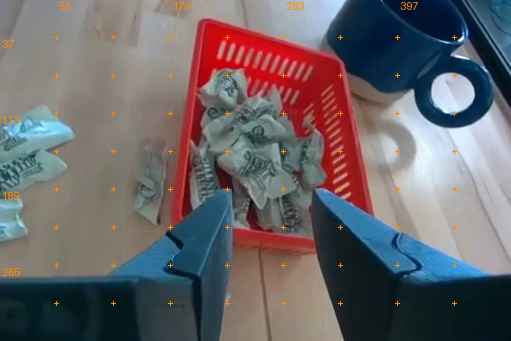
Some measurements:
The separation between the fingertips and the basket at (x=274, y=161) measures 4.7 inches.
